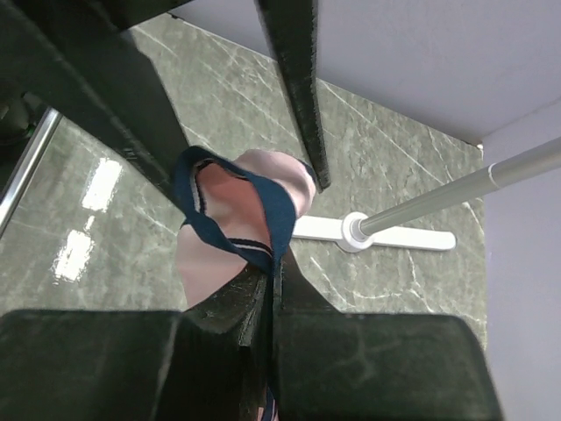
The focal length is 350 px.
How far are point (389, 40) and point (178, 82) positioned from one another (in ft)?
1.096

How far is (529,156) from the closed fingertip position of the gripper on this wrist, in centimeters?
23.9

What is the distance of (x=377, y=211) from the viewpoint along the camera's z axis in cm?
56.5

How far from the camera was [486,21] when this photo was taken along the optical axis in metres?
0.488

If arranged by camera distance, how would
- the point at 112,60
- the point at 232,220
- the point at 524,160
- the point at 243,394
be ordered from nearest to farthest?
the point at 243,394
the point at 112,60
the point at 232,220
the point at 524,160

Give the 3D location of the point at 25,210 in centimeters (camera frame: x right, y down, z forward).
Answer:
(-29.9, 0.2, 39.0)

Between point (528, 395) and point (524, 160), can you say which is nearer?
point (524, 160)

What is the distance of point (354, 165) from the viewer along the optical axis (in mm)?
575

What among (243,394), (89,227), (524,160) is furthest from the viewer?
(89,227)

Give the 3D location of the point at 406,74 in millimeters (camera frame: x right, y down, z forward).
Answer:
(209, -234, 599)

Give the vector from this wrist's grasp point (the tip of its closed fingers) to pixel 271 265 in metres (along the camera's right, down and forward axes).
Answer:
(0.000, 0.000, -0.034)

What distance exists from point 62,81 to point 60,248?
0.382 m

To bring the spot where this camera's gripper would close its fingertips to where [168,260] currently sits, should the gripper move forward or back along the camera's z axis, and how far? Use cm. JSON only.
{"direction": "forward", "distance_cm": 28.0}

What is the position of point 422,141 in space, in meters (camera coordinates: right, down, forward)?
(0.255, -0.127, 0.647)

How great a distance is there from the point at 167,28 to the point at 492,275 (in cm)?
68.0

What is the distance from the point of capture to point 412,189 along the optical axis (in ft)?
1.986

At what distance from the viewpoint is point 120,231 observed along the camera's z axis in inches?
16.51

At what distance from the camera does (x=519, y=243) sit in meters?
0.581

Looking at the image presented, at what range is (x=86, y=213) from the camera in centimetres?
41.2

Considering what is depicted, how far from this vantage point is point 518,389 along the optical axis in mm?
513

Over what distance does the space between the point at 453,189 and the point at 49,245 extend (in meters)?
0.443

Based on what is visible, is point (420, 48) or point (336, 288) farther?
point (420, 48)

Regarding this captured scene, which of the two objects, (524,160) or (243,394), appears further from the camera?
(524,160)

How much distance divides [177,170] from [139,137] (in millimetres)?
19

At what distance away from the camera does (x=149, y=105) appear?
104mm

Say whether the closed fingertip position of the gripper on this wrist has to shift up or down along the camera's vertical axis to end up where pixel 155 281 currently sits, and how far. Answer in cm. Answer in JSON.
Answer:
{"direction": "down", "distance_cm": 6.9}

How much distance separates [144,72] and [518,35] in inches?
23.17
